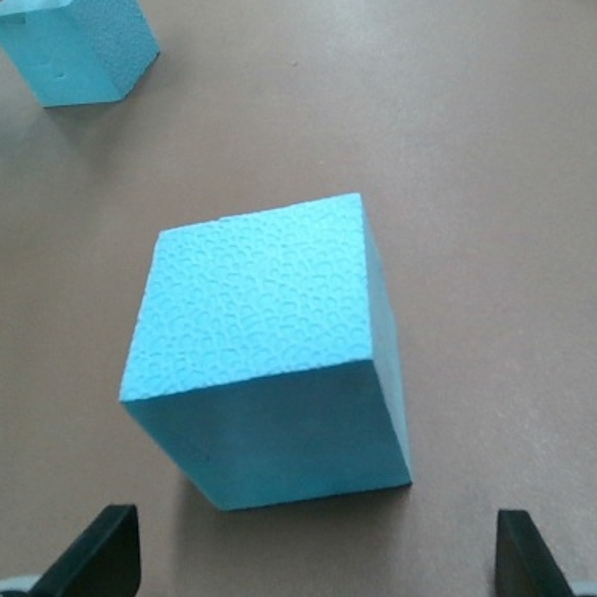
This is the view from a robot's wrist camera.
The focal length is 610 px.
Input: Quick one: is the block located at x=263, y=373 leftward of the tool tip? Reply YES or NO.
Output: YES
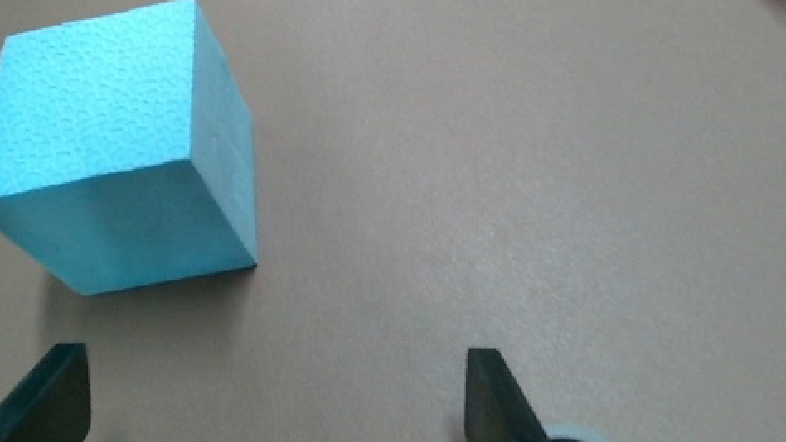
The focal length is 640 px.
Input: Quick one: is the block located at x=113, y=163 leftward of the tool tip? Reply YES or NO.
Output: YES
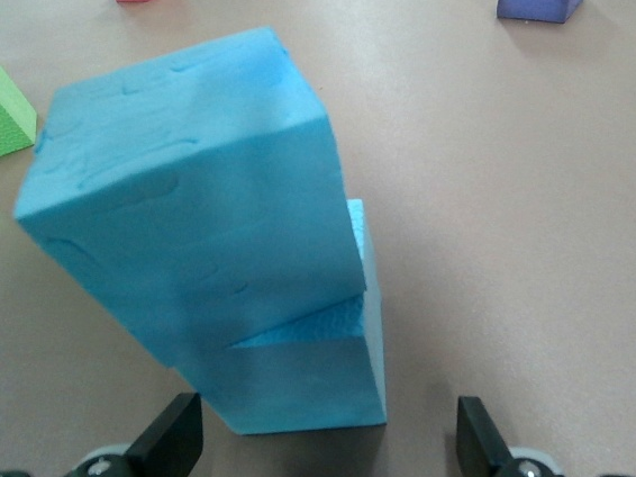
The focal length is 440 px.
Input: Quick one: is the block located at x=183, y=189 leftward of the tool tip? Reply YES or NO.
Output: YES
